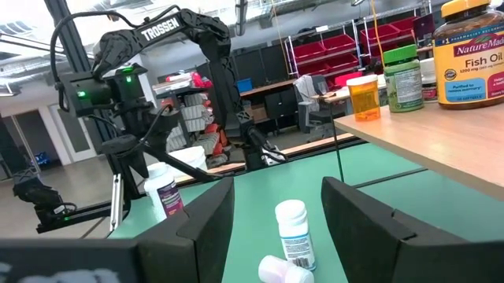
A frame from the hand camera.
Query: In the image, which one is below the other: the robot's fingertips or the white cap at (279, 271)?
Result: the white cap at (279, 271)
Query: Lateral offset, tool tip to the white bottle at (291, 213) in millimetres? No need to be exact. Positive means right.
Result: +37
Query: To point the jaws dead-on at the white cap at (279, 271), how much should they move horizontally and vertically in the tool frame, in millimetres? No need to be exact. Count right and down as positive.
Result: +20, +192
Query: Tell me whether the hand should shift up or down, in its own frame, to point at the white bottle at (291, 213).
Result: down
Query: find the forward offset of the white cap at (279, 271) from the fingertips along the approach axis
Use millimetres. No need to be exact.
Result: 131
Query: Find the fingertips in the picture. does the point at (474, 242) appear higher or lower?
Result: lower
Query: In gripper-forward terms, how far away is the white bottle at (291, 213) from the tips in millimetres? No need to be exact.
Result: 170
